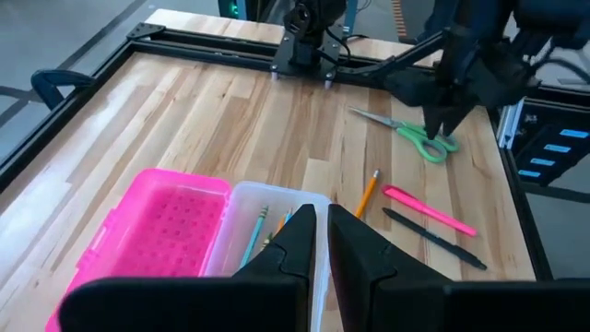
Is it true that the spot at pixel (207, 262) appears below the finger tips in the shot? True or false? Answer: True.
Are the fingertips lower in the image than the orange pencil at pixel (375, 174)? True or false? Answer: True.
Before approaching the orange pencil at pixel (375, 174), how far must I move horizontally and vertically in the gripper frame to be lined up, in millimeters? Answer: It's 112 mm right and 114 mm down.
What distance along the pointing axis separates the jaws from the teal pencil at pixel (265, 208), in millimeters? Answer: 278 mm more.
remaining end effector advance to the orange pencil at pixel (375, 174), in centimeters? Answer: Close to 34.2 cm.
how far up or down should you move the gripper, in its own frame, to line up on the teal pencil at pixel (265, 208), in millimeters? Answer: It's 141 mm down.
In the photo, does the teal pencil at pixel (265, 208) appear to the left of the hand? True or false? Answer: True.
